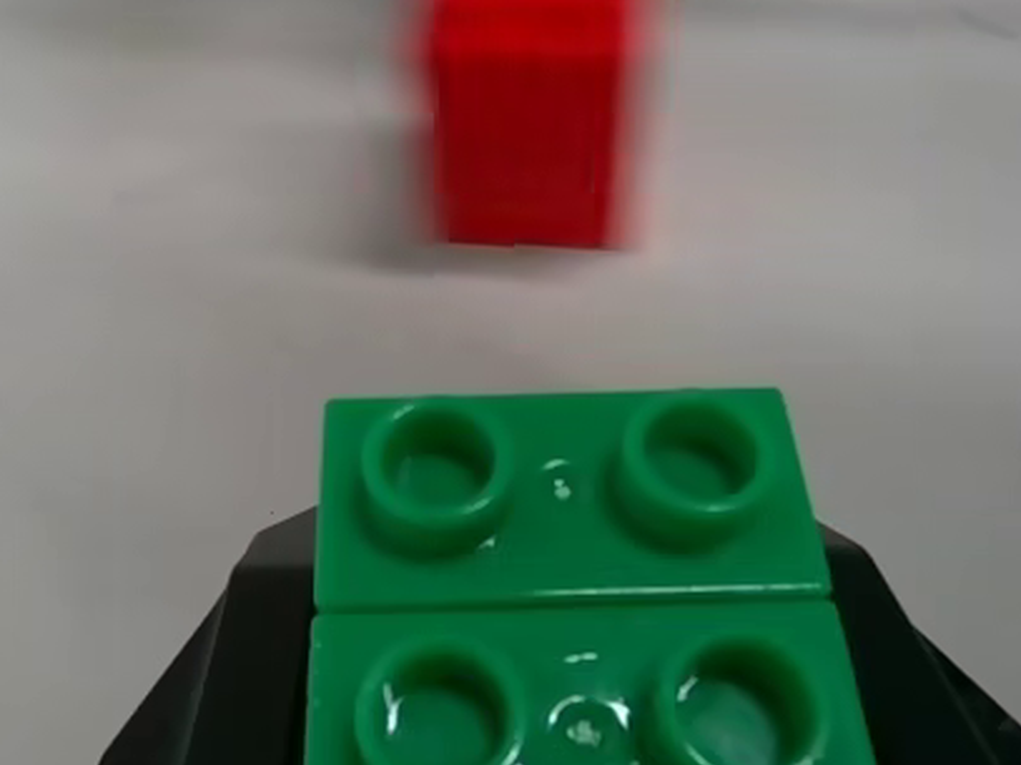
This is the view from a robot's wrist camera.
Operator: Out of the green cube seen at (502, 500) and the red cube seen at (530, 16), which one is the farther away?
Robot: The red cube.
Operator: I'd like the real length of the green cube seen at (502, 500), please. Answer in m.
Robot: 0.036 metres.
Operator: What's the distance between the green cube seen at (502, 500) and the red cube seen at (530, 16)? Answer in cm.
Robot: 8.3 centimetres.
